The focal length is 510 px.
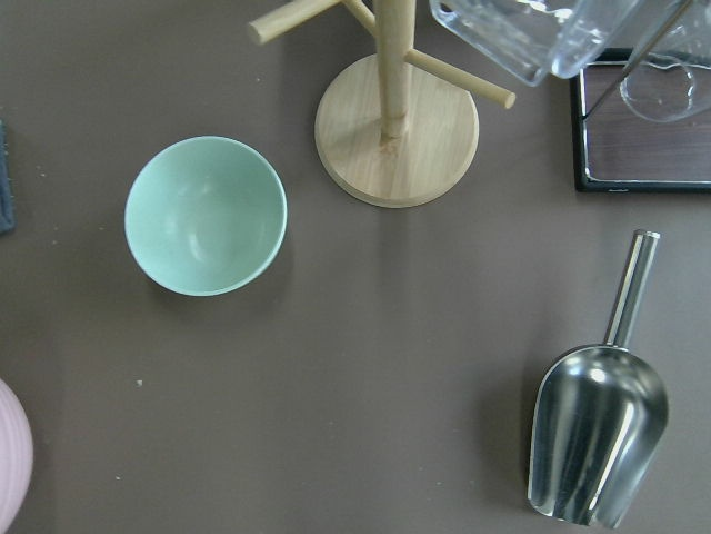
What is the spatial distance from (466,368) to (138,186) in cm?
31.6

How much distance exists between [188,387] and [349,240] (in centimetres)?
19.3

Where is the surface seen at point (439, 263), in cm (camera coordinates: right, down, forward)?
(7.4, -0.2, 45.9)

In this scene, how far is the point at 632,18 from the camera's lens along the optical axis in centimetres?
48.3

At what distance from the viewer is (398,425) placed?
0.44m

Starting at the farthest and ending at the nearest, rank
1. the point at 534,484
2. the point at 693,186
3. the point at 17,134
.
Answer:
the point at 17,134 > the point at 693,186 > the point at 534,484

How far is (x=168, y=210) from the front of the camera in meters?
0.46

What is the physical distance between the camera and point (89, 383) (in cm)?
46.0

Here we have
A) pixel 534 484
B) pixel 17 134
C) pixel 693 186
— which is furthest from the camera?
pixel 17 134

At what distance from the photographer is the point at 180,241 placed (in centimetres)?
46.1

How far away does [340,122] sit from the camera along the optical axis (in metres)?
0.48

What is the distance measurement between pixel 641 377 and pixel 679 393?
6.1 centimetres

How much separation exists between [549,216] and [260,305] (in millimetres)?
271

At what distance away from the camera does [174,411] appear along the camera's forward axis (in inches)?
17.76

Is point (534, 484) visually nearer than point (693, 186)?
Yes

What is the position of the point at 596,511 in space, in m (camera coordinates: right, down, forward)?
(0.187, 0.192, 0.401)

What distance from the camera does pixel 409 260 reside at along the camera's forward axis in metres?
0.46

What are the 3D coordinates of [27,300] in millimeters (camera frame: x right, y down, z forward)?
(-307, 33, 477)

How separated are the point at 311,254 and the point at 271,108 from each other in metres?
0.15

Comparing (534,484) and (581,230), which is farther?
(581,230)

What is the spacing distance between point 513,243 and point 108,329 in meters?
0.37

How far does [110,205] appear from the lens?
0.49 meters

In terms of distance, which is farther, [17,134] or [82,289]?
[17,134]
